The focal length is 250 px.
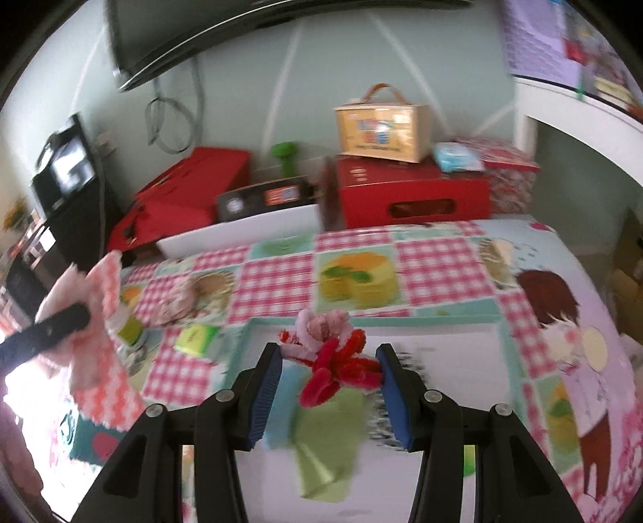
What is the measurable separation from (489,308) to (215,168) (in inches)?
25.35

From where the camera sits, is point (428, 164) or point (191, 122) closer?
point (428, 164)

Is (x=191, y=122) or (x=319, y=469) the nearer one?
(x=319, y=469)

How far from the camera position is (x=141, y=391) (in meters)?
0.260

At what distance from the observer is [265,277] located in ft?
1.217

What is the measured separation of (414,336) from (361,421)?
0.109 meters

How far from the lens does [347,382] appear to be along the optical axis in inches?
4.09

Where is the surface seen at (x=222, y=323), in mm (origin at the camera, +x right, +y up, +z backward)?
(-146, -56, -324)

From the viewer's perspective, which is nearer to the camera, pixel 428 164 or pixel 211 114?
pixel 428 164

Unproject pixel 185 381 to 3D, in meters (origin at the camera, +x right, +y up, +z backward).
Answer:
(-0.182, -0.127, -0.265)

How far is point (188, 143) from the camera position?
594mm

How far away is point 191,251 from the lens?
509 mm

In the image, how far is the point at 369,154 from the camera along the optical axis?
0.524 metres

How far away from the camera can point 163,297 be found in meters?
0.391

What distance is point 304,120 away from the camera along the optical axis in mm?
572

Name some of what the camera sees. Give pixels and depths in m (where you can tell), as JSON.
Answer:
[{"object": "green cloth", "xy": [330, 442], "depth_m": 0.186}, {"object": "light blue cloth", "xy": [281, 402]}]

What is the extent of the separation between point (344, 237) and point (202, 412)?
362mm

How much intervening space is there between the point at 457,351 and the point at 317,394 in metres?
0.196
